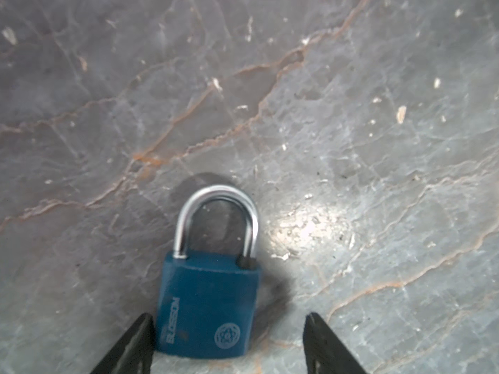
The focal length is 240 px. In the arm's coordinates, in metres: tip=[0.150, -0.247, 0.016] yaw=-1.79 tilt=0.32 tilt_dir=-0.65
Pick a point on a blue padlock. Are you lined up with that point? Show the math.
Blue padlock: at (210, 283)
Spot straight below the gripper: (225, 329)
Error right in the image ≈ -0.006 m
Error up in the image ≈ 0.021 m
Image right, in the arm's axes = (cos(yaw), sin(yaw)) = (cos(-1.79), sin(-1.79)) = (-0.217, -0.976)
Image up, in the arm's axes = (-sin(yaw), cos(yaw)) = (0.976, -0.217)
Move = error right × image right + error up × image up = -0.006 × (-0.217, -0.976) + 0.021 × (0.976, -0.217) = (0.022, 0.001) m
New position = tip + move = (0.150, -0.247) + (0.022, 0.001) = (0.172, -0.246) m
Distance to move = √(0.022² + 0.001²) = 0.022 m
Lined up (within 0.02 m)? 0.022 ≥ 0.02, so no
